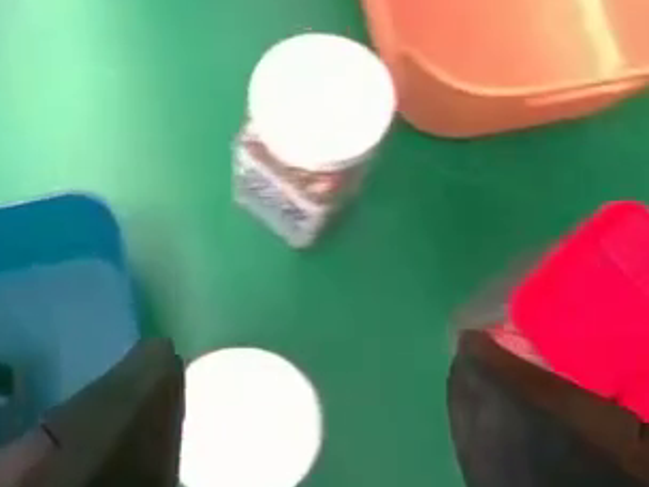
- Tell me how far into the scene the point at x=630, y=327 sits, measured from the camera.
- Around 25.0 cm
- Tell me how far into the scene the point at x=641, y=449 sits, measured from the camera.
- Around 7.1 cm
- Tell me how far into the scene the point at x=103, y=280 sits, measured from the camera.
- Around 30.6 cm
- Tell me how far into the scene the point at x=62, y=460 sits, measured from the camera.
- Around 6.3 cm
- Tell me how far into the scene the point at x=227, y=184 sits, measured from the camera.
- Around 32.7 cm
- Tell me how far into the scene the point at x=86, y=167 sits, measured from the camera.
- Around 31.9 cm
